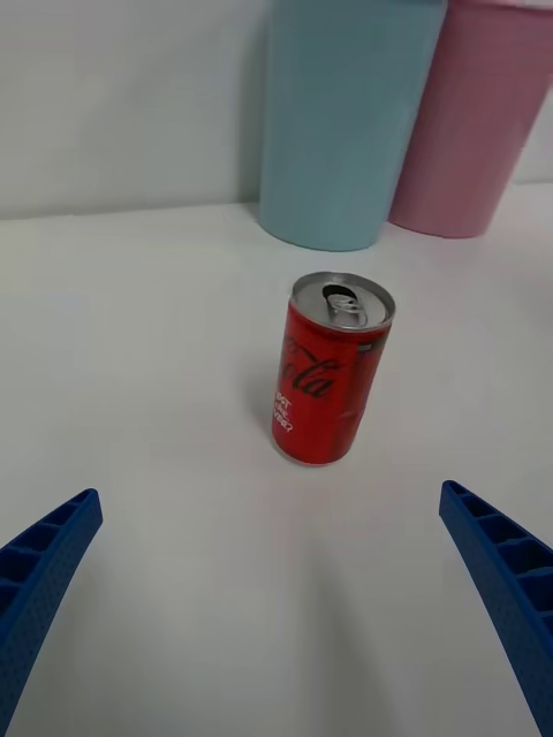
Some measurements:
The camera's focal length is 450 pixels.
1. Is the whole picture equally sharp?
No, the image is a little soft overall, and the background looks blurrier than the can.
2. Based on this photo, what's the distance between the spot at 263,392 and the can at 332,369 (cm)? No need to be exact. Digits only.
10
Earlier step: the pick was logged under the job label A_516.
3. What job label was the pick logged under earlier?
A_516
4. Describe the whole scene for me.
A red cola can with its top opened stands upright on a white surface. Behind it are a light blue container and a pink container near a pale wall. Two dark blue gripper fingers reach in from the lower left and lower right edges.
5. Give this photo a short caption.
Opened cola can on white table
